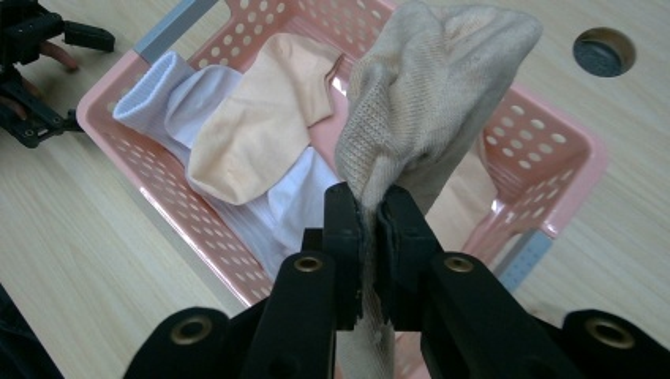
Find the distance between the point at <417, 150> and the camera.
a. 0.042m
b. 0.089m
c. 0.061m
b
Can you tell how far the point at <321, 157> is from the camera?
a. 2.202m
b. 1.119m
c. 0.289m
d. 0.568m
c
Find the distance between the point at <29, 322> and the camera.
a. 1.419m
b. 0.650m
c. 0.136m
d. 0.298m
d
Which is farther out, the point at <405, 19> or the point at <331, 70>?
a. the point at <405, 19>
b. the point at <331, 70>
b
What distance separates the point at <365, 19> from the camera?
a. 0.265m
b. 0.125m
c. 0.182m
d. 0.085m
a
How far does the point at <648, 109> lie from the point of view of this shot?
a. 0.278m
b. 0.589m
a
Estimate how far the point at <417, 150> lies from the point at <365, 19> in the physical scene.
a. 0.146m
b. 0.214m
b
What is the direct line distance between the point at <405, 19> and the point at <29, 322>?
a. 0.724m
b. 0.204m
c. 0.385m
c
